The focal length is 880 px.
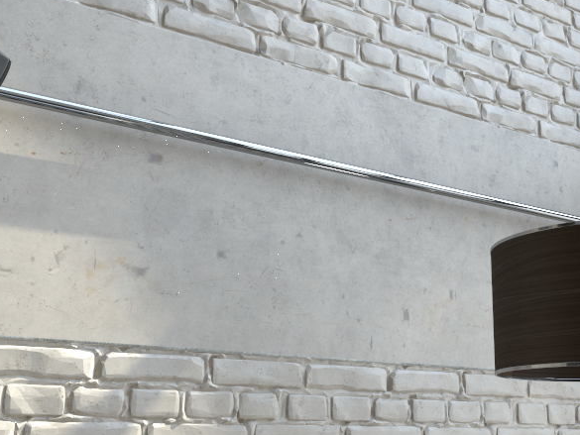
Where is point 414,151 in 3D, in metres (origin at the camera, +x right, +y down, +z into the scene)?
(0.37, -0.20, 2.57)

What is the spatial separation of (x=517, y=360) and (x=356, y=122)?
0.97m

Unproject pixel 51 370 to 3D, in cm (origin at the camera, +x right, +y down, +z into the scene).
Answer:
(-50, 32, 187)

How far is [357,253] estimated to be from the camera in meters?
2.37

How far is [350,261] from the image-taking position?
236 centimetres

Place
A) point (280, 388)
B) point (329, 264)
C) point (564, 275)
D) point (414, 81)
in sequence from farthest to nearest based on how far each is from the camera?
point (414, 81) > point (329, 264) > point (280, 388) > point (564, 275)

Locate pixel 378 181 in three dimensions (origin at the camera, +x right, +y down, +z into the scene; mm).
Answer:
(249, -101, 2465)

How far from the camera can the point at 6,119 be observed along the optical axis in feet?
6.29

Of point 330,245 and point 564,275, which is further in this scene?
point 330,245

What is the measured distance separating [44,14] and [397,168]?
1046 millimetres

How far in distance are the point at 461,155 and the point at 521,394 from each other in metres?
0.75

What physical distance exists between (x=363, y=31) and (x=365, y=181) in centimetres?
45

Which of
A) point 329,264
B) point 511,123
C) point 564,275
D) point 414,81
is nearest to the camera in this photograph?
point 564,275

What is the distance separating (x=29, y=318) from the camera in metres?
1.86

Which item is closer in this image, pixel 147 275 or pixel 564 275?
pixel 564 275

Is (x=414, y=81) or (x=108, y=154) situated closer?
(x=108, y=154)

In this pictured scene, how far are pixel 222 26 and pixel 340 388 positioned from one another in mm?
986

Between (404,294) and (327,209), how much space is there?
0.33 metres

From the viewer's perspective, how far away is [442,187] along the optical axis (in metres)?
2.52

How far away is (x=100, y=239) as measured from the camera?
6.50 ft

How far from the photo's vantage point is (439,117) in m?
2.65

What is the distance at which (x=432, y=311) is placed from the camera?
2483 mm

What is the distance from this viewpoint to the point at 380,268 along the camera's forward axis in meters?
2.41
